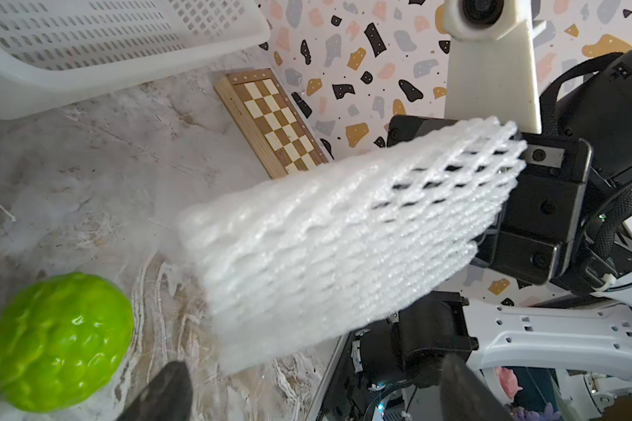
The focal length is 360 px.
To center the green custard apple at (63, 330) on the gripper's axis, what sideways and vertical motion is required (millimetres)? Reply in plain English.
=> Move the gripper 142 millimetres left and 77 millimetres down.
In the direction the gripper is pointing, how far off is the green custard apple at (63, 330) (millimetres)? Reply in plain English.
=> 81 millimetres from the fingertips.
